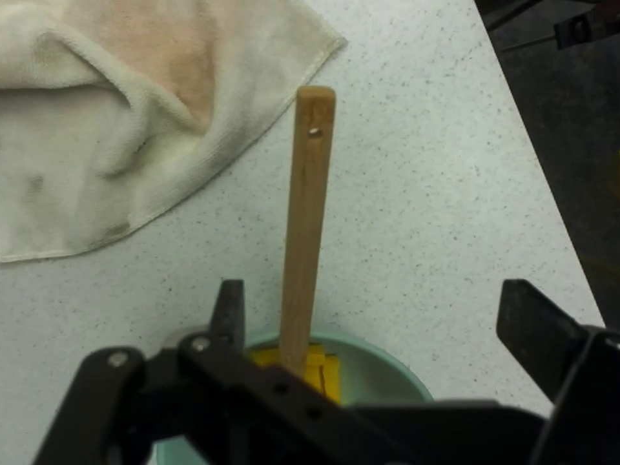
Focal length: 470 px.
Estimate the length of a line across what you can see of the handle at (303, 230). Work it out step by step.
Real size ≈ 1.3 cm
Opposite edges: (287, 230), (321, 232)
Size in pixels = √((321 - 287)² + (232 - 230)²) = 34 px
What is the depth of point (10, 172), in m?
0.321
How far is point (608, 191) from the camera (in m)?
1.195
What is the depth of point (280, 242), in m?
0.331
